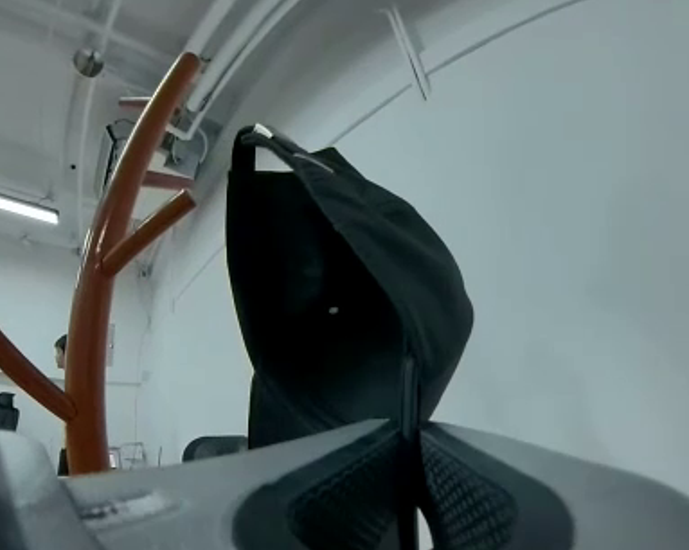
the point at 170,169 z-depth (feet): 6.3
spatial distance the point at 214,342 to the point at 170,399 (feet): 4.1
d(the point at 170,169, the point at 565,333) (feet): 8.2
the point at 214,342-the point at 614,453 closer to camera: point at 614,453
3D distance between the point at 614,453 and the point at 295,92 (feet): 6.5
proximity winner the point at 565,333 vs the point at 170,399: point at 565,333
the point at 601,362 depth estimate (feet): 0.9
